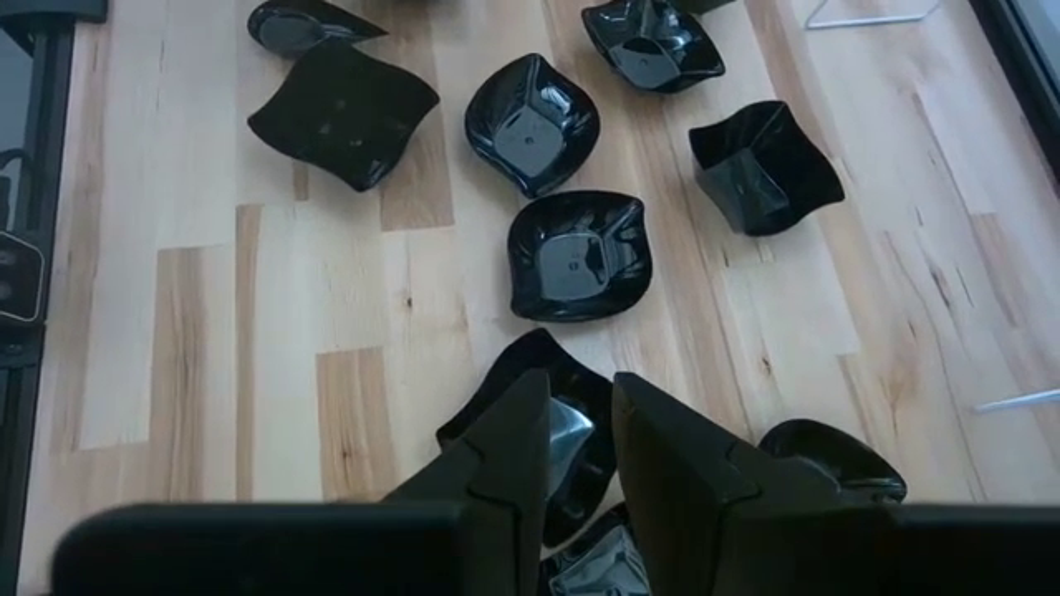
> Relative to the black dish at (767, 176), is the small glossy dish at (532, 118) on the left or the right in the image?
left
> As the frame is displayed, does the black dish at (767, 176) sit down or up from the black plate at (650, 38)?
down
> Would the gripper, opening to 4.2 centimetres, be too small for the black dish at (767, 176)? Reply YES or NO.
YES
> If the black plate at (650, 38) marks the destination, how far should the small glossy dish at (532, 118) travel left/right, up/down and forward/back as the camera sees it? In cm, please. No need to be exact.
right 8, up 7, forward 3
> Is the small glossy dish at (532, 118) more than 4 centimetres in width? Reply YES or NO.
YES
